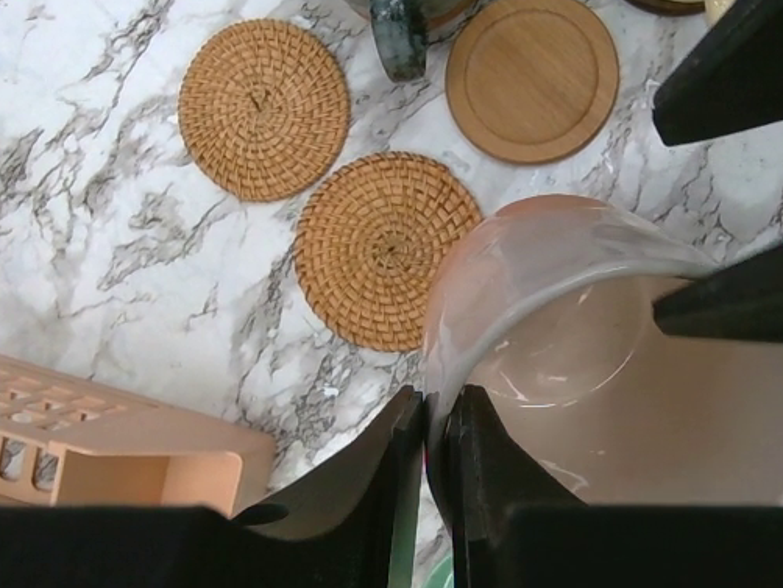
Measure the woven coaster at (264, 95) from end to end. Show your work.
Actual span: about 9.7 cm
Edge pixels: (214, 181), (314, 38)
Apparent span = sqrt((314 - 214)^2 + (181 - 38)^2) = 174 px
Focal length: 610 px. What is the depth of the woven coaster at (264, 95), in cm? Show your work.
Depth = focal length * actual span / apparent span = 610 * 9.7 / 174 = 34.0 cm
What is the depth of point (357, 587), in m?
0.06
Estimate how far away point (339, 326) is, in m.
0.34
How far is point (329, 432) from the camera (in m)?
0.34
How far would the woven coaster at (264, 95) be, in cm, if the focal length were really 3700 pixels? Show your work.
Depth = focal length * actual span / apparent span = 3700 * 9.7 / 174 = 206.3 cm
